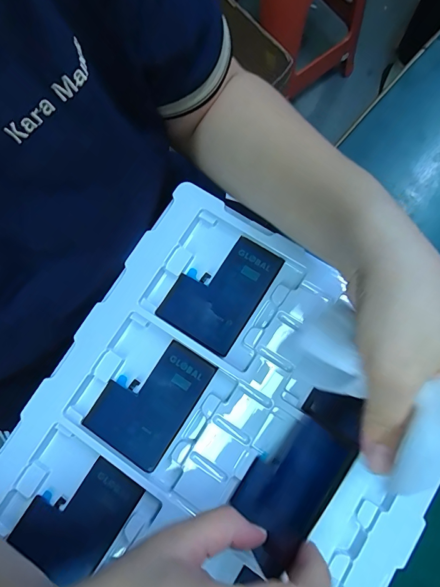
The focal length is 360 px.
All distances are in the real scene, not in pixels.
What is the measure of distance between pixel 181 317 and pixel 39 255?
0.363 ft

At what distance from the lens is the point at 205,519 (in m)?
0.200

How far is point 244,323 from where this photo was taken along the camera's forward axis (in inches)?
11.05

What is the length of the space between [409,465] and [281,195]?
0.568 ft

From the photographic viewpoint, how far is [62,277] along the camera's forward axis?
0.255m

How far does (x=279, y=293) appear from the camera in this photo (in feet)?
0.930

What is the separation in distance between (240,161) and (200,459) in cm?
22.2

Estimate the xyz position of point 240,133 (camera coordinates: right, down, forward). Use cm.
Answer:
(1.5, -11.8, 26.5)

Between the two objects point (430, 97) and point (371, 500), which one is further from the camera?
point (430, 97)

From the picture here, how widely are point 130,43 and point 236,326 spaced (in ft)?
0.639

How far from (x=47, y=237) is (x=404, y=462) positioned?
233mm

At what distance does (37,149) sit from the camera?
0.196 meters

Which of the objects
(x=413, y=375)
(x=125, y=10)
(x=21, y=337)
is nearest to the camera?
(x=413, y=375)

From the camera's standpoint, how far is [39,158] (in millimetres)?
199

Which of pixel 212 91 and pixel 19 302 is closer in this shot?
pixel 19 302

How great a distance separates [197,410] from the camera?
0.272 m

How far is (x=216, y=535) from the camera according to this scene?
0.194m

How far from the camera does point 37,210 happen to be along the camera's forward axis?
0.702ft

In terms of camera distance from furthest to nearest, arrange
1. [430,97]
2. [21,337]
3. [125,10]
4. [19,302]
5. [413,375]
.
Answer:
[430,97]
[21,337]
[19,302]
[125,10]
[413,375]

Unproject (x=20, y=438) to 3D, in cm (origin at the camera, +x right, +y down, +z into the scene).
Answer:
(-15.2, 11.1, 27.3)

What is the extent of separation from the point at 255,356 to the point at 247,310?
0.037 meters

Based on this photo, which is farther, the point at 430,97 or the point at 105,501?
the point at 430,97

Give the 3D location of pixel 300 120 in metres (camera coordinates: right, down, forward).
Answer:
(0.058, -0.123, 0.256)
